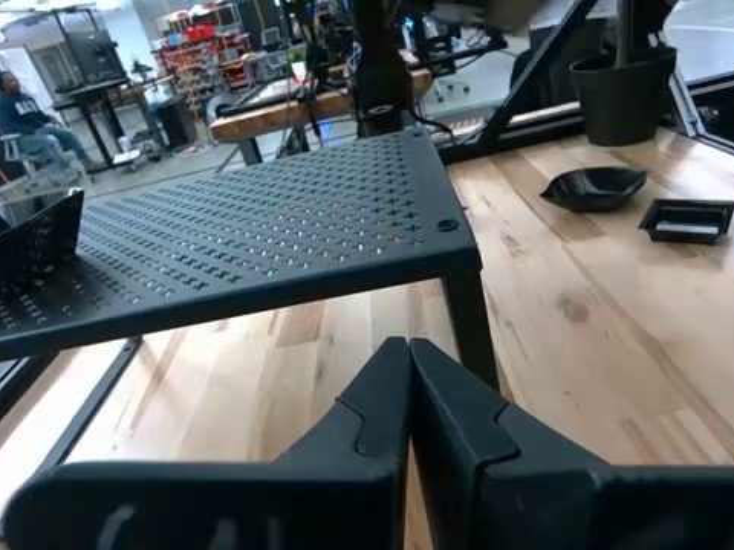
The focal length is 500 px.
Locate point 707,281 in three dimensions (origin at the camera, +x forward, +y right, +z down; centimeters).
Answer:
(35.5, 24.7, 0.5)

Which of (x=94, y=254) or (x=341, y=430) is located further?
(x=94, y=254)

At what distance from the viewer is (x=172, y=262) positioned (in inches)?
9.86

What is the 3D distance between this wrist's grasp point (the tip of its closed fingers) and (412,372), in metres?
0.022

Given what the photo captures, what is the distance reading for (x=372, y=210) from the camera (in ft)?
0.820

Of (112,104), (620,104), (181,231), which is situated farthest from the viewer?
(112,104)

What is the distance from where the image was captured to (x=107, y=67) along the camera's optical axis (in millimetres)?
3589

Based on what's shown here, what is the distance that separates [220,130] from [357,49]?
24.81 inches

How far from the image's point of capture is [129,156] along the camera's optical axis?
12.312 ft

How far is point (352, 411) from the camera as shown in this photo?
0.230 feet

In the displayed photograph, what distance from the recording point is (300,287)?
200 mm

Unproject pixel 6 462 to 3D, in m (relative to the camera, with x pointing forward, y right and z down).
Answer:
(0.368, -0.271, 0.141)

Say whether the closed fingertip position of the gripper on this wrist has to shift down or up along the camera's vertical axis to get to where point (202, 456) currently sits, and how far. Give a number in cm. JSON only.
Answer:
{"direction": "down", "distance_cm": 9.9}

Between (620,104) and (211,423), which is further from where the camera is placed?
(620,104)

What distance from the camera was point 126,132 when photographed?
3.795 metres

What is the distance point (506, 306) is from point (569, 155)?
0.361 m

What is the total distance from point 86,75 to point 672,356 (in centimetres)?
418.4

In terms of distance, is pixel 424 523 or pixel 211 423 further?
pixel 211 423

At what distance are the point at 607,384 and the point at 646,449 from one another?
51mm

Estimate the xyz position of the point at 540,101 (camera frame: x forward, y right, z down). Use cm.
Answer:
(77.1, 27.1, -27.1)

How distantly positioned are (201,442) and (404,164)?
230 mm

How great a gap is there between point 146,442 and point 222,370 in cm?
7.9

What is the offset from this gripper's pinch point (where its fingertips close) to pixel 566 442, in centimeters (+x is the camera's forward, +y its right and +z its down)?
(-4.6, 1.5, 0.1)

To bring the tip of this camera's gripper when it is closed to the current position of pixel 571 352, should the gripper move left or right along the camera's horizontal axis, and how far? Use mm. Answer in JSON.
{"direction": "right", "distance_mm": 124}

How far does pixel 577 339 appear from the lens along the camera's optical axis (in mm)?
334

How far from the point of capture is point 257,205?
303 millimetres

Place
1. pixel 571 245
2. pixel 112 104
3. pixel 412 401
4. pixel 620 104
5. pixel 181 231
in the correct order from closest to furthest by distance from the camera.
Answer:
pixel 412 401, pixel 181 231, pixel 571 245, pixel 620 104, pixel 112 104
